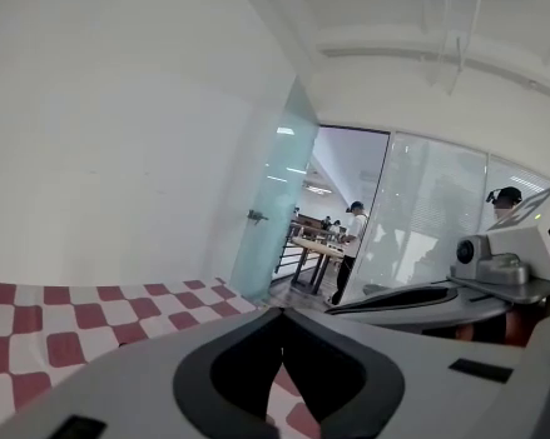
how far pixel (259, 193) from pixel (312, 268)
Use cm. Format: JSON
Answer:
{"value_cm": 261}
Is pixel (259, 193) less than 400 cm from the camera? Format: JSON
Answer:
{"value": true}
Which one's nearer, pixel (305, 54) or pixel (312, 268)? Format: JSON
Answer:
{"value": "pixel (305, 54)"}
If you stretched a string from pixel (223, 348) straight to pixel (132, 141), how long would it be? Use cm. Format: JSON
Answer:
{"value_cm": 107}
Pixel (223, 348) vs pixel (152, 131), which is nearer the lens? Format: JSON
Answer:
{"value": "pixel (223, 348)"}
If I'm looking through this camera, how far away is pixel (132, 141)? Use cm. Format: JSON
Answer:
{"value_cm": 77}
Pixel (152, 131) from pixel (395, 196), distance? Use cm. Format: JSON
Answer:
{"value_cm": 214}
